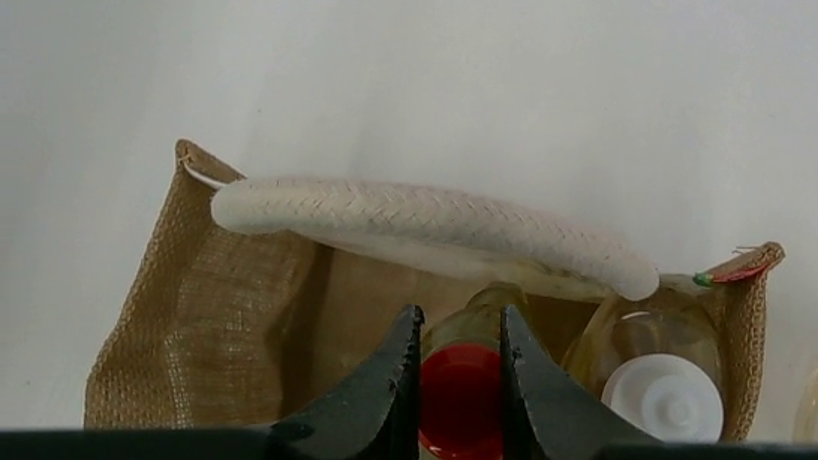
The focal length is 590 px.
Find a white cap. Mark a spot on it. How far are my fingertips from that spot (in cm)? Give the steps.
Where the fingertips would meet: at (464, 317), depth ~ 14.9 cm
White cap: at (661, 393), depth ~ 15.5 cm
Ahead = object depth - fingertip depth = 15.5 - 14.9 = 0.6 cm
Right of the fingertips ~ 5.2 cm
Down from the fingertips ~ 2.1 cm
Distance = sqrt(ahead**2 + right**2 + down**2) = sqrt(0.6**2 + 5.2**2 + 2.1**2) = 5.6 cm
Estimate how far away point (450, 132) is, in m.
0.377
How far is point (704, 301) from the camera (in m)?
0.202
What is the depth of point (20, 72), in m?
0.404
